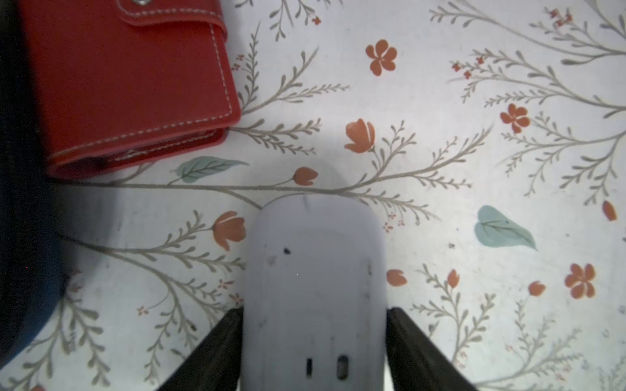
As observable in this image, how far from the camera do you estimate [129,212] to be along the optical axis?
0.321 feet

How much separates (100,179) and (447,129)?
0.538 ft

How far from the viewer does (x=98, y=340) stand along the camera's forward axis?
0.09 m

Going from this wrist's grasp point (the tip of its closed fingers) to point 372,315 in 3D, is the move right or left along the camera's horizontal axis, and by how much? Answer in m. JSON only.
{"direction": "right", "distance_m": 0.021}

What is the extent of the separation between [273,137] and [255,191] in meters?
0.03

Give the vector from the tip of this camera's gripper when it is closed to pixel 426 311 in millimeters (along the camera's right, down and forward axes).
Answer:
(53, 0, 7)

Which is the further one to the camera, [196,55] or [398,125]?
[398,125]

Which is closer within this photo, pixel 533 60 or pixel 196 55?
pixel 196 55

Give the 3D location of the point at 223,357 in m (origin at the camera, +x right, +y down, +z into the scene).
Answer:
(-0.030, 0.050, 0.073)

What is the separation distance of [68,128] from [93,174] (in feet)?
0.07

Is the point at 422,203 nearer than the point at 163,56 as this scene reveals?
No

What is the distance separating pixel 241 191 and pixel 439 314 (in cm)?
10.7

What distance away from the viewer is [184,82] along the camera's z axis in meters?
0.09

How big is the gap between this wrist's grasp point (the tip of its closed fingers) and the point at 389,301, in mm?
36

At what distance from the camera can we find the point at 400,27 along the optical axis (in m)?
0.11

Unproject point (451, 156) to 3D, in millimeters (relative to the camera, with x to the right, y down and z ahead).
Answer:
(68, -17, 108)

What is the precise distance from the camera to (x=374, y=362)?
0.07 m

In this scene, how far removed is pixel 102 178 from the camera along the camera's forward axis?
9.8 cm

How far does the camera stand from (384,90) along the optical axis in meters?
0.11

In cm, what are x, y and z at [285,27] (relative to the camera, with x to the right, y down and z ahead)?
(-1.4, -7.7, 10.8)

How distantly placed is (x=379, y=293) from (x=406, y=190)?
0.05 meters

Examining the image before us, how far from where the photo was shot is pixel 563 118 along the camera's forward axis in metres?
0.11

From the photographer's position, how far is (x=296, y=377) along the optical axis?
73mm

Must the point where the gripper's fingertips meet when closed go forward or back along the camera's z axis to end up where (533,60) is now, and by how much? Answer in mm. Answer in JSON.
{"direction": "forward", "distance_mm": 18}

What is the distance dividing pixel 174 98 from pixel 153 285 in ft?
0.25
